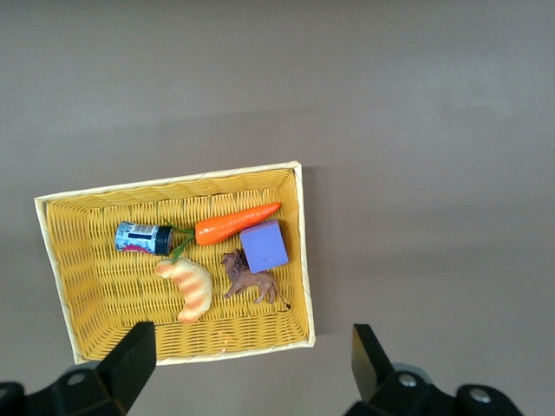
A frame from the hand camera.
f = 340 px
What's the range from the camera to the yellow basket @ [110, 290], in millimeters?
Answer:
568 mm
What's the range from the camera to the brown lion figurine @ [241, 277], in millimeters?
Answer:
532 mm
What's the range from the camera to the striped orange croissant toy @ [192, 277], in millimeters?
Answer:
531 mm
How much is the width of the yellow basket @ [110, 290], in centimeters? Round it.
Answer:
38 cm
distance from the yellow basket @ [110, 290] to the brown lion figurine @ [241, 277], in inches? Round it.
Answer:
9 in
